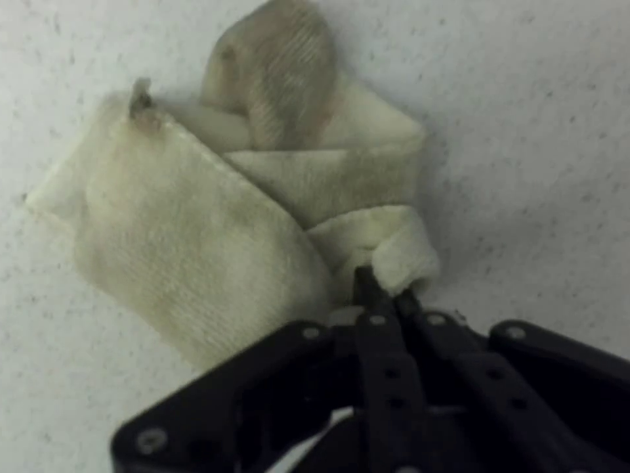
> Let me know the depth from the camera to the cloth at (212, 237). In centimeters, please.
roughly 17.3 cm
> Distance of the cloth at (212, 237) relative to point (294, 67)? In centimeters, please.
roughly 7.1 cm
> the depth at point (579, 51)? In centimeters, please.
roughly 22.9 cm
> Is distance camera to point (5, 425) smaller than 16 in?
yes
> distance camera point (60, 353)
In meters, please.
roughly 0.210 m
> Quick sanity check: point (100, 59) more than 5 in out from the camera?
yes
